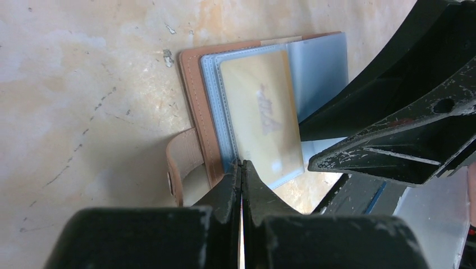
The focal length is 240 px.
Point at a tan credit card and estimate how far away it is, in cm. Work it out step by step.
Pixel: (256, 75)
Edge pixels: (252, 56), (276, 180)
Apparent span = sqrt((276 - 252)^2 + (180 - 56)^2) = 126 px
True span ≈ 8.5 cm
Depth = focal length * true span / apparent span = 240 * 8.5 / 126 = 16.2 cm
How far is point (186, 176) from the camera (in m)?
0.135
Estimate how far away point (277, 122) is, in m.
0.166
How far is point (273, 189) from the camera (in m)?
0.184
